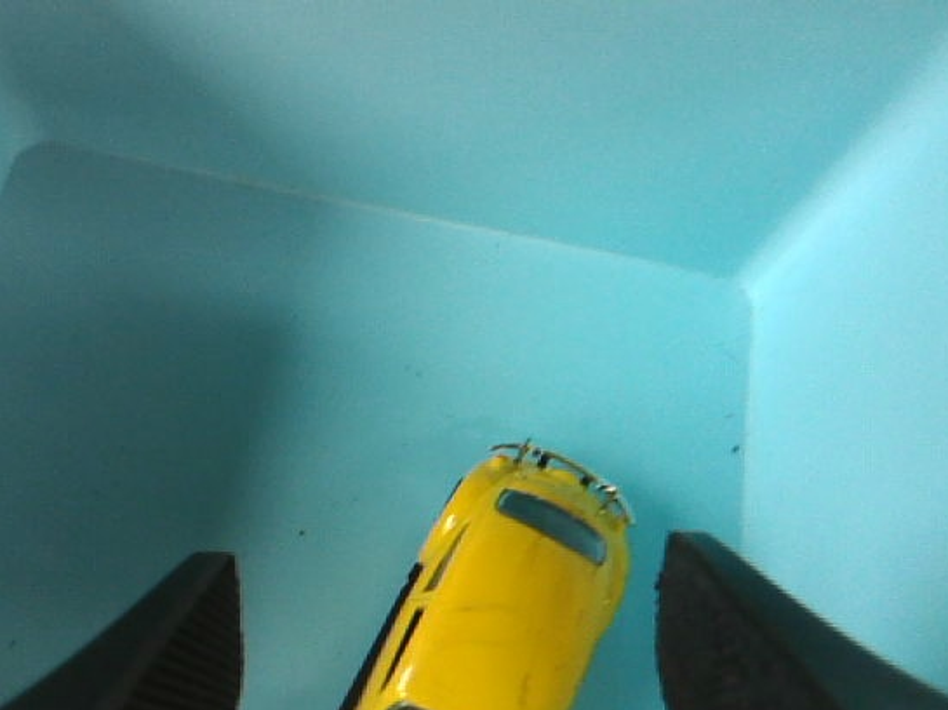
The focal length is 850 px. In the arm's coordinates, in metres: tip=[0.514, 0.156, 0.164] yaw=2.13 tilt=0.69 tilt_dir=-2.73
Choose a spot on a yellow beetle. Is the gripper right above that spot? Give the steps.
Yellow beetle: pixel (498, 646)
Spot straight below the gripper: (417, 643)
Gap right in the picture ≈ 0.017 m
Gap up in the picture ≈ 0.000 m
Picture right, in the arm's axes = (cos(yaw), sin(yaw)) = (cos(2.13), sin(2.13)) = (-0.531, 0.848)
Picture up, in the arm's axes = (-sin(yaw), cos(yaw)) = (-0.848, -0.531)
Move = gap right × picture right + gap up × picture up = 0.017 × (-0.531, 0.848) + 0.000 × (-0.848, -0.531) = (-0.009, 0.014) m
Goal = tip + move = (0.514, 0.156) + (-0.009, 0.014) = (0.505, 0.170) m
Length of the move = √((-0.009)² + 0.014²) = 0.017 m
Lined up (within 0.02 m)? 0.017 < 0.02, so yes
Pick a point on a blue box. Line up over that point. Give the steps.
Blue box: pixel (317, 314)
Spot straight below the gripper: (417, 643)
Gap right in the picture ≈ -0.029 m
Gap up in the picture ≈ 0.088 m
Picture right, in the arm's axes = (cos(yaw), sin(yaw)) = (cos(2.13), sin(2.13)) = (-0.531, 0.848)
Picture up, in the arm's axes = (-sin(yaw), cos(yaw)) = (-0.848, -0.531)
Move = gap right × picture right + gap up × picture up = -0.029 × (-0.531, 0.848) + 0.088 × (-0.848, -0.531) = (-0.059, -0.071) m
Goal = tip + move = (0.514, 0.156) + (-0.059, -0.071) = (0.455, 0.085) m
Length of the move = √((-0.059)² + (-0.071)²) = 0.092 m
Already lined up (within 0.02 m)? 0.092 ≥ 0.02, so no
